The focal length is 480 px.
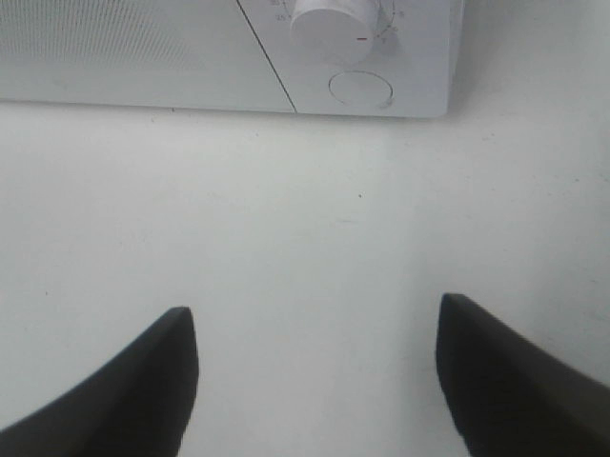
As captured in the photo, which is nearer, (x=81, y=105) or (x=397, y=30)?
(x=397, y=30)

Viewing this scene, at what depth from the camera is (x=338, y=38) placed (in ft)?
0.641

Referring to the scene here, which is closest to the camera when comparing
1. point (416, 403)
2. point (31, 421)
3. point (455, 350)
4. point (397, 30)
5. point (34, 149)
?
point (31, 421)

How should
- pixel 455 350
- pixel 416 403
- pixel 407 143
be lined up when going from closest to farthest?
pixel 455 350
pixel 416 403
pixel 407 143

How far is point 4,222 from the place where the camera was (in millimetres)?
345

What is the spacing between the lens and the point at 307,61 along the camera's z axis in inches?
9.44

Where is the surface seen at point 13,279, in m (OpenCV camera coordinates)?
(-0.197, 0.046, 0.325)

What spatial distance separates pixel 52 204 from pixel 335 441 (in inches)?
9.74

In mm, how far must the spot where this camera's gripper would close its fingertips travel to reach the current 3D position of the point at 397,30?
142

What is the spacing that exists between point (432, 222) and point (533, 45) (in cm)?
13.2

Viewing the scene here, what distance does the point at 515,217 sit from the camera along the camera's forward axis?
0.871ft

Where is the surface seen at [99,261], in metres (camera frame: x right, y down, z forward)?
(-0.134, 0.032, 0.313)

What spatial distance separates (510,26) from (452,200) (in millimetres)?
125

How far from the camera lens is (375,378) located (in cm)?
25.3

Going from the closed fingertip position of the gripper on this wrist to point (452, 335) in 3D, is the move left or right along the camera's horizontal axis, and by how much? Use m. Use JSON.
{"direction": "right", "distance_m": 0.033}

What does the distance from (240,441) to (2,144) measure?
28.8 centimetres

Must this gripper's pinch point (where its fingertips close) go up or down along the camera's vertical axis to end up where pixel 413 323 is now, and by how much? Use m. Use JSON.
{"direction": "down", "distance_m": 0.029}

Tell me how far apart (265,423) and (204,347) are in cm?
5.5

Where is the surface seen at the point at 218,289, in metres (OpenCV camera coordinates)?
(-0.052, 0.047, 0.286)

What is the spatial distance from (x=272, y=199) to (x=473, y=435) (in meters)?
0.219

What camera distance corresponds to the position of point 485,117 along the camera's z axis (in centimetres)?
28.9

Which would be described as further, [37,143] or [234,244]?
[37,143]

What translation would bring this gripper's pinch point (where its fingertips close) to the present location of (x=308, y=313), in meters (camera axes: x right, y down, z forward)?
(0.001, 0.027, 0.150)

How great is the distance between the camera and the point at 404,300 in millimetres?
263

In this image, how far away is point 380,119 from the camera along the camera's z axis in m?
0.303

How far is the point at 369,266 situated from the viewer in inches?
10.74
